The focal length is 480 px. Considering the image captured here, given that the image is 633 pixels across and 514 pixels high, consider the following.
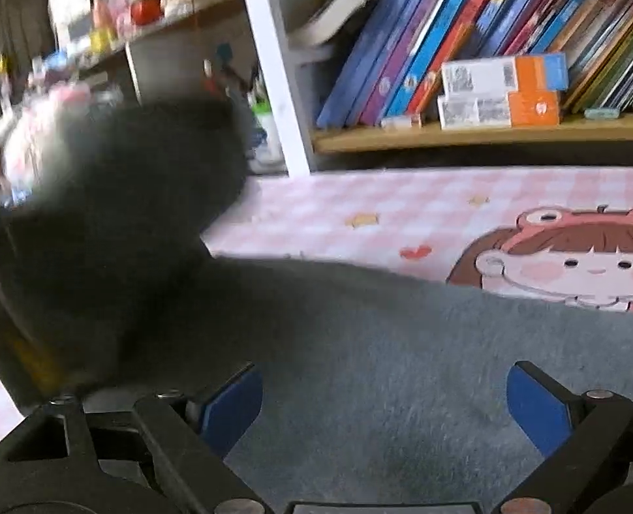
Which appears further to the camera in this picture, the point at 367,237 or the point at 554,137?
the point at 554,137

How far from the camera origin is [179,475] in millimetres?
66

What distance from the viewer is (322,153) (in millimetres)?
673

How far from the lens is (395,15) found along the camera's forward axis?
1.910 feet

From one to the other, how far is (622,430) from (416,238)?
322 mm

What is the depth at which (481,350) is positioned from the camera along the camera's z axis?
0.21m

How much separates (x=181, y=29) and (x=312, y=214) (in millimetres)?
655

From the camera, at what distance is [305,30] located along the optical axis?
61.0 centimetres

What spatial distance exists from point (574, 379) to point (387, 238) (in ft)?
0.80

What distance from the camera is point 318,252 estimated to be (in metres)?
0.41

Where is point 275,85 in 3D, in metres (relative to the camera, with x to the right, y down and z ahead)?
(-0.059, -0.229, 0.626)

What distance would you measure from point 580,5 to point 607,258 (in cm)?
34.6

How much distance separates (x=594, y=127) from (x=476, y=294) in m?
0.33

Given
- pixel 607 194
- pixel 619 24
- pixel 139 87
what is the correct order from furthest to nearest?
pixel 139 87 → pixel 619 24 → pixel 607 194

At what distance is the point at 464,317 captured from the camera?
0.23 meters

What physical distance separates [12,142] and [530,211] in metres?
0.76

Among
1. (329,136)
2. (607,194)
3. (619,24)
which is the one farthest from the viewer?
(329,136)

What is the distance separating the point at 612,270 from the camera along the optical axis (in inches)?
10.43

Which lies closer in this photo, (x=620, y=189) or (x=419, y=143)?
(x=620, y=189)

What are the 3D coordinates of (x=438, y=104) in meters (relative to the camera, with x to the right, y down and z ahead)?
(0.141, -0.181, 0.544)

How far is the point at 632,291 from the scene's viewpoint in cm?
23.8

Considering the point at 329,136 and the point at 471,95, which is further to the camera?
the point at 329,136

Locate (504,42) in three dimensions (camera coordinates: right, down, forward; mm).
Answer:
(219, -260, 514)
